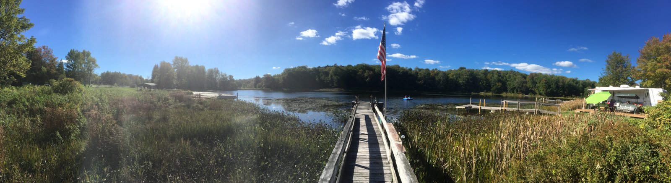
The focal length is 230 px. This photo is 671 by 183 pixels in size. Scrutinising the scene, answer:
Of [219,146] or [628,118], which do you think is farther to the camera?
[628,118]

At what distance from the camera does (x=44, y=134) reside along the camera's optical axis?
6.86m

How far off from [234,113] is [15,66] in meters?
17.5

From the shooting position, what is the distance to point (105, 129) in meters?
7.27

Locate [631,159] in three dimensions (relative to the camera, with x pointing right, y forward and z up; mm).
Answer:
(5647, 4324, -1293)

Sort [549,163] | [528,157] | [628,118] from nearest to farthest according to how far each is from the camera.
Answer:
1. [549,163]
2. [528,157]
3. [628,118]

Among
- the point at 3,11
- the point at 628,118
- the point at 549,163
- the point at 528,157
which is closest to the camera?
the point at 549,163

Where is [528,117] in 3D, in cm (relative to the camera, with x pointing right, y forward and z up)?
(1156, 1359, -157)

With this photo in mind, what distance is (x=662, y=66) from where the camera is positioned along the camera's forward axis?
2652 cm

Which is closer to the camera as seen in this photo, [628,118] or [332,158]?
[332,158]

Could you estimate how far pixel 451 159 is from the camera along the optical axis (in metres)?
6.61

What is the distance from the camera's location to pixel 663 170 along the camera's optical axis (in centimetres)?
399

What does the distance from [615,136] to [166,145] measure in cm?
1208

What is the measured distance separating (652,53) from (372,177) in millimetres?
47276

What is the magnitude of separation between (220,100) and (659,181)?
104 ft

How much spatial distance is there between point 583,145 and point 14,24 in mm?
31786

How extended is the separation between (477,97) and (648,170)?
238 feet

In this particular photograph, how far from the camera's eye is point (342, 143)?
5.79 meters

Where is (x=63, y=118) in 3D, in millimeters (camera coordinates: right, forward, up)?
(-9036, 7539, -914)

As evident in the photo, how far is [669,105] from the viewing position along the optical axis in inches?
244

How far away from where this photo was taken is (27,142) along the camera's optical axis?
19.8 feet

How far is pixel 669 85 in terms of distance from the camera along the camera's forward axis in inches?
1002

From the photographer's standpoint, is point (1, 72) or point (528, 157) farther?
point (1, 72)
